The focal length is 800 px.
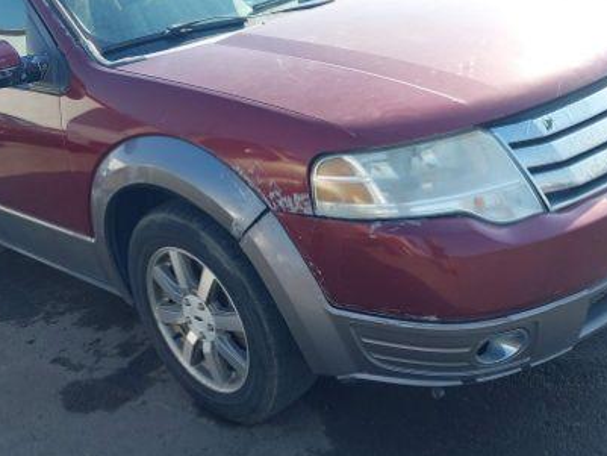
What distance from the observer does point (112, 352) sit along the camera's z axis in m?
3.59

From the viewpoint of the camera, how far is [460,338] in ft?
7.18

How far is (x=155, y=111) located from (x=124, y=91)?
0.59 ft

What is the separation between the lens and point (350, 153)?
2169 millimetres

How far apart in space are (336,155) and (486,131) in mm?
410

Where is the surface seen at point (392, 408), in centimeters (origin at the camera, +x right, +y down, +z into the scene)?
(31, 64, 289)

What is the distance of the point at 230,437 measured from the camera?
2.91 m

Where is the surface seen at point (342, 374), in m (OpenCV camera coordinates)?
(0.12, 0.44, 2.47)

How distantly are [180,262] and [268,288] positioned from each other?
0.47 meters

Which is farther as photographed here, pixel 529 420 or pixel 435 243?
pixel 529 420

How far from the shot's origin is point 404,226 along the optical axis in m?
2.14

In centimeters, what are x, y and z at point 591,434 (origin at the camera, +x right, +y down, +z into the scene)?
(91, 65, 262)

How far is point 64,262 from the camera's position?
3.44 m

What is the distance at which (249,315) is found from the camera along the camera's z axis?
256 cm

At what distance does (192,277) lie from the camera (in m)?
2.79

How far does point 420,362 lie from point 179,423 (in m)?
1.14

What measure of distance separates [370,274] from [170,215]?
2.60 feet

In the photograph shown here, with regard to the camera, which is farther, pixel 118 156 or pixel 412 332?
pixel 118 156

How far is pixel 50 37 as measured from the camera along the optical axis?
9.83 ft

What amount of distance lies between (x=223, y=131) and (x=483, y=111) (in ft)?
2.51

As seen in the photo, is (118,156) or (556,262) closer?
(556,262)

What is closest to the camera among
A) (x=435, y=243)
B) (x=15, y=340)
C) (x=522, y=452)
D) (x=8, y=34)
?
(x=435, y=243)

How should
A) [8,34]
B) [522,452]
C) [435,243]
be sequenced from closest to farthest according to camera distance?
1. [435,243]
2. [522,452]
3. [8,34]
